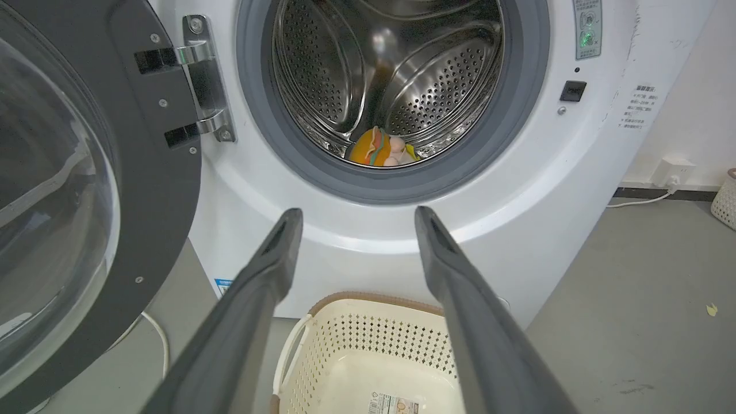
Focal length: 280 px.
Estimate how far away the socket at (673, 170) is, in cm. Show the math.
Physical span: about 10.3 cm
Edge pixels: (664, 186), (681, 158)
Span in pixels = sqrt((681 - 664)^2 + (186 - 158)^2) = 33 px
Distance = focal length * physical span / span in pixels = 280 * 10.3 / 33 = 87.4 cm
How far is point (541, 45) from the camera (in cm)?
29.2
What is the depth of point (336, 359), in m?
0.53
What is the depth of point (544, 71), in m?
0.31
